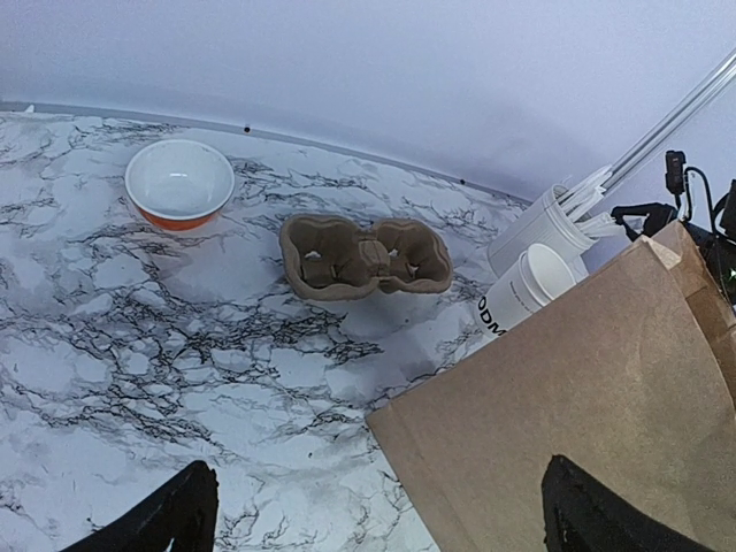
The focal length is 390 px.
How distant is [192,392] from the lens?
31.1 centimetres

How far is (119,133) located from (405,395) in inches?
18.52

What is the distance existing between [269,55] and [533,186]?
1.961ft

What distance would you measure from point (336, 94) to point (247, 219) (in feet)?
0.781

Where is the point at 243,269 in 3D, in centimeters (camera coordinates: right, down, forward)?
(-14.1, -1.5, 39.8)

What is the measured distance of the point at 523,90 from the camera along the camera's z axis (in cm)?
55.8

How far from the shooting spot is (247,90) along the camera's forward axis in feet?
1.589

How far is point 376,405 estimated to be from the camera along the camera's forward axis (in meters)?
0.387

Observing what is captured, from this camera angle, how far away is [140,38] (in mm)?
367

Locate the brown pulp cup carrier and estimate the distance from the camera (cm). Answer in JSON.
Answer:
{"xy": [366, 254], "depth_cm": 42.5}

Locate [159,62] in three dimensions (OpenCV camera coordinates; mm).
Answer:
(-289, -295, 406)

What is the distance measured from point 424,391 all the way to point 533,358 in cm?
10.7

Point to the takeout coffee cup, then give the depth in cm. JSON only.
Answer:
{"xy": [519, 297], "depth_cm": 44.0}

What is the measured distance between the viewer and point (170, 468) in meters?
0.267

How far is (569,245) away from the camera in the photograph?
1.641 ft

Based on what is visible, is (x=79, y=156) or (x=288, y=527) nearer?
(x=288, y=527)

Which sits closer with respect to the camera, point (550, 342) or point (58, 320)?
point (550, 342)

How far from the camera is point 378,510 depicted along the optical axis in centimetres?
32.7
